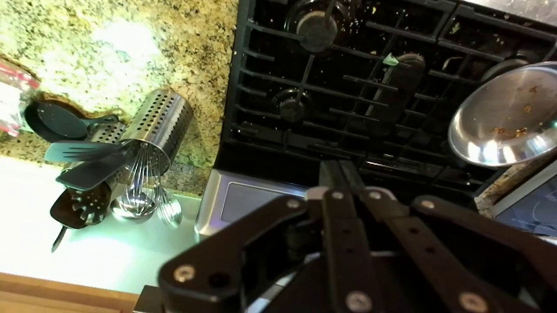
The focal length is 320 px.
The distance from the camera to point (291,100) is 75.8 centimetres.
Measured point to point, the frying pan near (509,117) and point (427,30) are 29.6 centimetres apart.
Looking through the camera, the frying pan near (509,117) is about 71.5 centimetres away.
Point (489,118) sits 72.0 centimetres from the camera.
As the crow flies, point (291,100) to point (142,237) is 50.9 centimetres.
